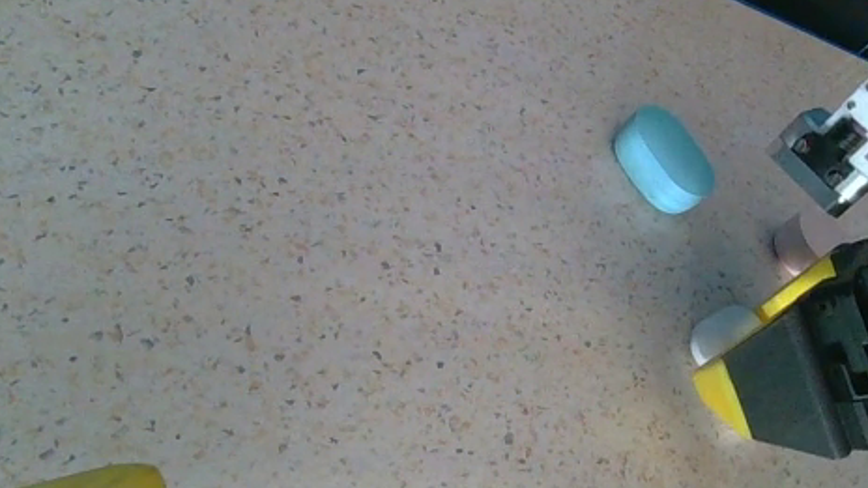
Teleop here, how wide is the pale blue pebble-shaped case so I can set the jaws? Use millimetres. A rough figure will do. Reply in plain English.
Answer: In reality, the pale blue pebble-shaped case is 57 millimetres wide.
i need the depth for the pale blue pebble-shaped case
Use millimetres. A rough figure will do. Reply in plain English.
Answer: The pale blue pebble-shaped case sits 377 millimetres from the camera.
